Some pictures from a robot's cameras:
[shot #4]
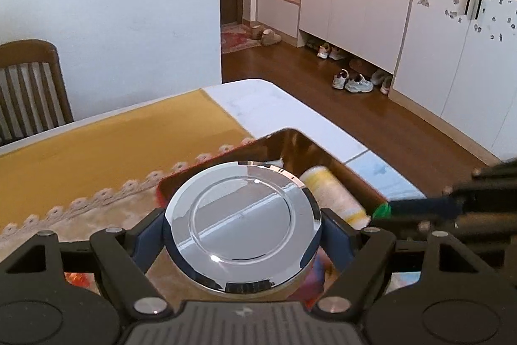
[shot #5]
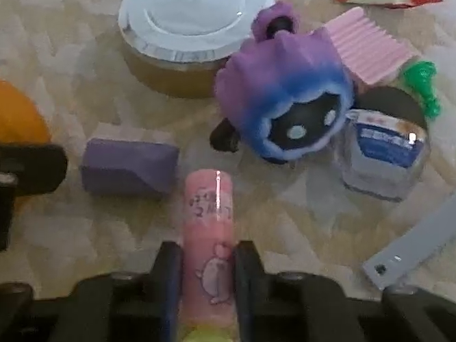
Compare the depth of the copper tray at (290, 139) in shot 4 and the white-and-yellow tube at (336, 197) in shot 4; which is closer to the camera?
The white-and-yellow tube, I think.
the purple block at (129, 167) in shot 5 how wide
Something like 0.023 m.
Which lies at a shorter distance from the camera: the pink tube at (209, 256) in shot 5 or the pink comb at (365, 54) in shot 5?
The pink tube is nearer.
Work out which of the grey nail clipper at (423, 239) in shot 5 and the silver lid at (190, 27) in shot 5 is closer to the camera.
The grey nail clipper, it seems.
